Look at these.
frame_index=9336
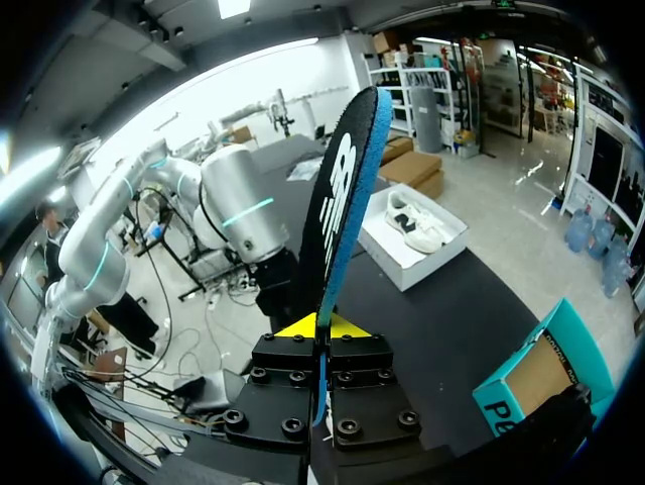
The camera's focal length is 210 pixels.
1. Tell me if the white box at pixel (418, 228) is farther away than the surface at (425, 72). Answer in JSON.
{"answer": false}
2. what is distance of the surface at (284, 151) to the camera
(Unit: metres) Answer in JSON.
{"answer_m": 2.054}
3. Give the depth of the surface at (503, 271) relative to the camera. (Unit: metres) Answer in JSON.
{"answer_m": 1.244}
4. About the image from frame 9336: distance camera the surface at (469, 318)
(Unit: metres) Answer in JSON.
{"answer_m": 0.452}
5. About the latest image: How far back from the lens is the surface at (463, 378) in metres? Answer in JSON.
{"answer_m": 0.345}
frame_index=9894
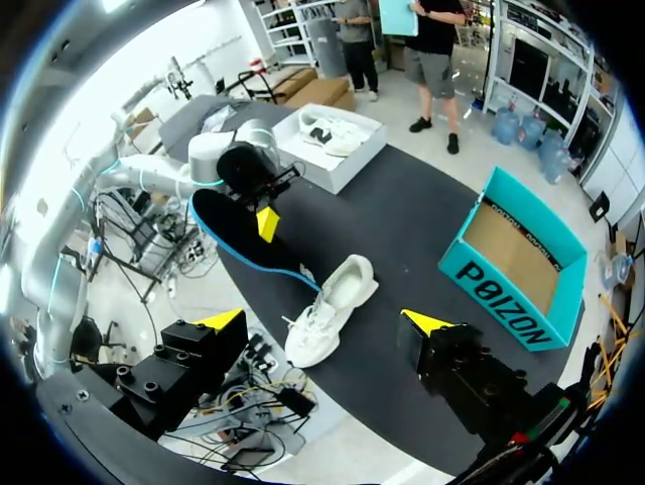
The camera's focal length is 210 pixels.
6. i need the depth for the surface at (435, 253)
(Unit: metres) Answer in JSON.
{"answer_m": 0.500}
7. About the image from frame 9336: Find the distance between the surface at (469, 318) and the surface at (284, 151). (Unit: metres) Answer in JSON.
{"answer_m": 2.104}
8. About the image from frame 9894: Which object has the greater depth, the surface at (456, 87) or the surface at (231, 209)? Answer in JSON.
{"answer": "surface at (456, 87)"}
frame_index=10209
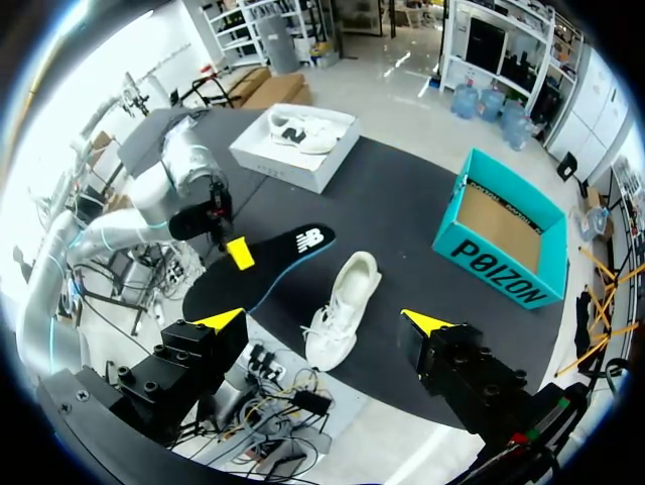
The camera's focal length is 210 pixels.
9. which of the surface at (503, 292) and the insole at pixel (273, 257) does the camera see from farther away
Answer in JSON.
{"answer": "surface at (503, 292)"}
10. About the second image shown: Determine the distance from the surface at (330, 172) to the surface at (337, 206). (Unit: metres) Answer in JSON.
{"answer_m": 0.107}
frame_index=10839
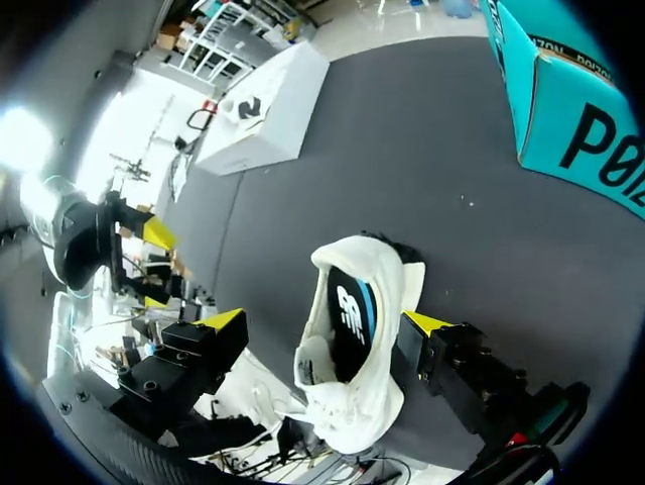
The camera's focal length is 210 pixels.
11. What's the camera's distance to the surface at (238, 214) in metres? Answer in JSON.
{"answer_m": 0.493}
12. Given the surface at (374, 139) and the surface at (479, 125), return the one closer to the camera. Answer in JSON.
{"answer": "surface at (479, 125)"}
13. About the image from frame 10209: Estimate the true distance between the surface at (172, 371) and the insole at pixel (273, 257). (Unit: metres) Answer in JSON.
{"answer_m": 0.242}
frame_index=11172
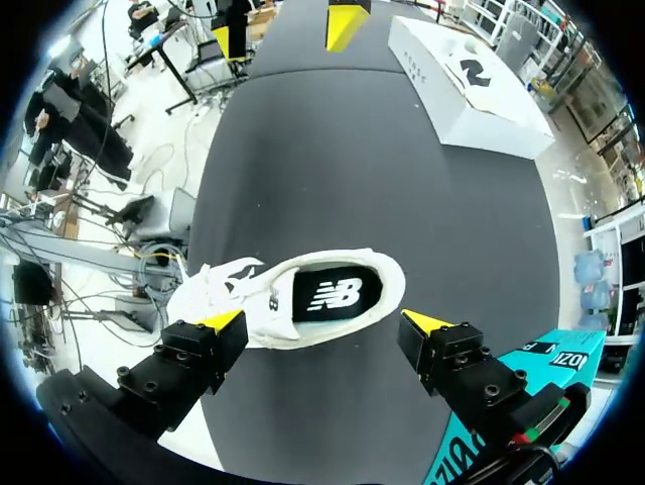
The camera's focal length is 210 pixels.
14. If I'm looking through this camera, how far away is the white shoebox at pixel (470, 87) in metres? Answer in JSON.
{"answer_m": 0.306}
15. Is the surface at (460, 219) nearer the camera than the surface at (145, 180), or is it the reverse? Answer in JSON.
{"answer": "surface at (460, 219)"}
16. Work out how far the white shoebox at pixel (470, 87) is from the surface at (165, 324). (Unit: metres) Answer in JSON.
{"answer_m": 1.288}
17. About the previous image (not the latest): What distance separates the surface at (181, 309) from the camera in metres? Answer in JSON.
{"answer_m": 1.527}
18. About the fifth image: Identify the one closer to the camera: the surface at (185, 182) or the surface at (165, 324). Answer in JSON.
{"answer": "surface at (165, 324)"}
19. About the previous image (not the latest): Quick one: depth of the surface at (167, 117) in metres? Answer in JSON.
{"answer_m": 2.906}
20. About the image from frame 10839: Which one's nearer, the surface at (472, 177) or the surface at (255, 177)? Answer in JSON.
{"answer": "surface at (472, 177)"}
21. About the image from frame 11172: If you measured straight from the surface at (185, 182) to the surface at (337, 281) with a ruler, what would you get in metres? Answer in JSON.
{"answer_m": 1.408}
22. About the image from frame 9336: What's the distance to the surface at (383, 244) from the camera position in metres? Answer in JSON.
{"answer_m": 0.753}
